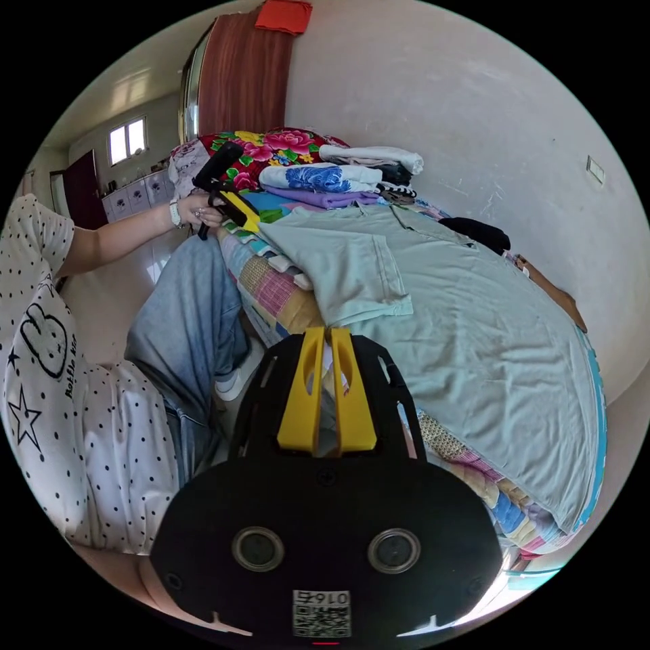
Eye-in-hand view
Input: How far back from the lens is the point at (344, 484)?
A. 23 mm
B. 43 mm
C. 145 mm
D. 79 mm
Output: B
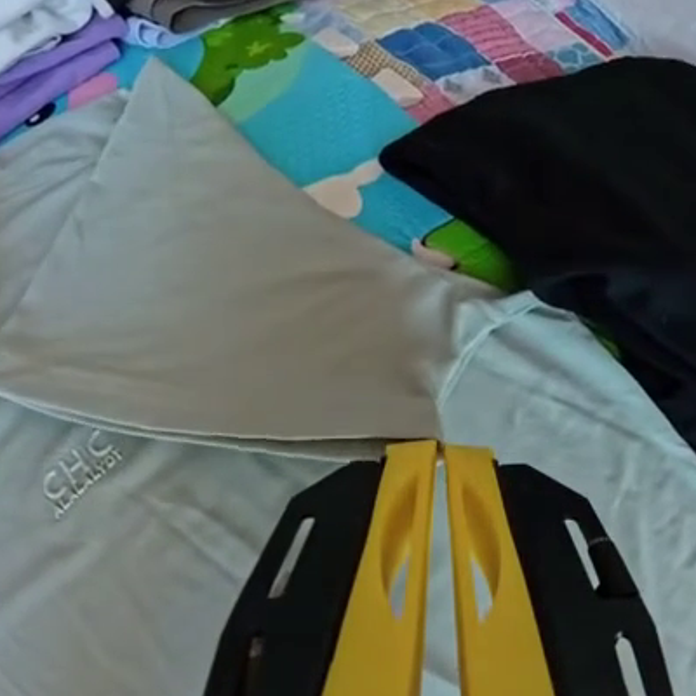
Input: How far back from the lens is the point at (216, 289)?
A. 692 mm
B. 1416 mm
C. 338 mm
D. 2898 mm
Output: C
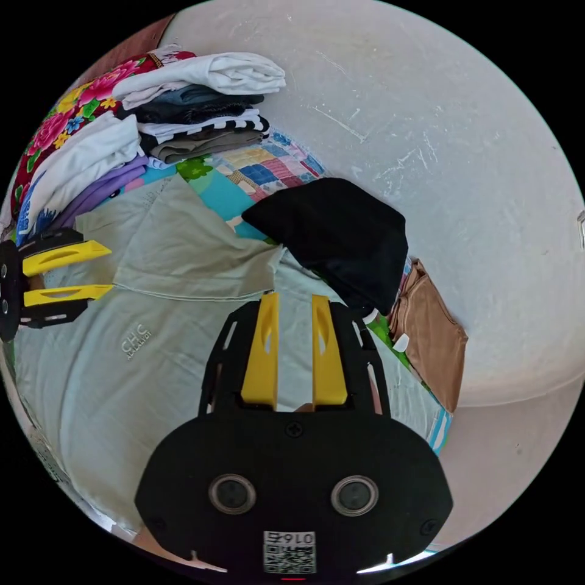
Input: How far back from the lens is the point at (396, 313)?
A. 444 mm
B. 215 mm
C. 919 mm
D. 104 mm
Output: A
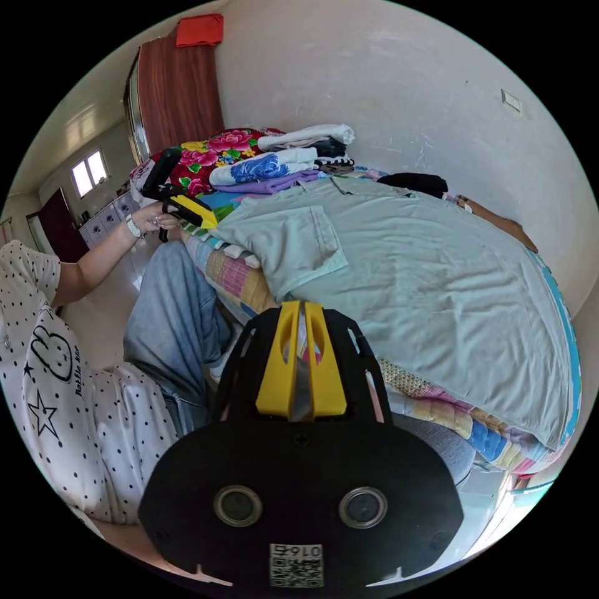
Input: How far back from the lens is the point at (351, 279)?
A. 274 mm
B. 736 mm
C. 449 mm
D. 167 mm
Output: A
